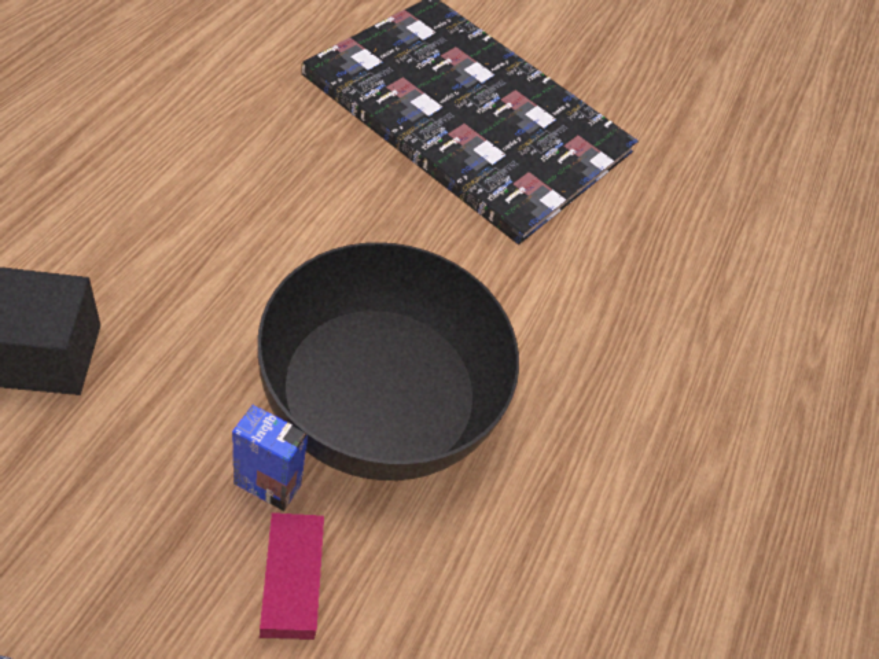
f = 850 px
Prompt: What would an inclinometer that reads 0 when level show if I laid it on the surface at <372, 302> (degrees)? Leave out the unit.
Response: 54

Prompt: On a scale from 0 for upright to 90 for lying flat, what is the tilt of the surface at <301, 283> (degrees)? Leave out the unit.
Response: 6

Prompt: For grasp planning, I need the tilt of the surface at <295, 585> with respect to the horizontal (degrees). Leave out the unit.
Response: 0

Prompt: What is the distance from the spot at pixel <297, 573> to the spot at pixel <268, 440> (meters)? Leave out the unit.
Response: 0.069

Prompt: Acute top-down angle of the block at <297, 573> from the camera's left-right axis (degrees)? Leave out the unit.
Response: 89

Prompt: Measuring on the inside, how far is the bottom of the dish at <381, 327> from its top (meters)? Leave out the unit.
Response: 0.047

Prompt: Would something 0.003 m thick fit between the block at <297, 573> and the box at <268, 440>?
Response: Yes.

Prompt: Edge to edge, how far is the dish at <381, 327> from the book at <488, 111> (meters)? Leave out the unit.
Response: 0.089

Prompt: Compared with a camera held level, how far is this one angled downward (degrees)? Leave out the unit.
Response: 54

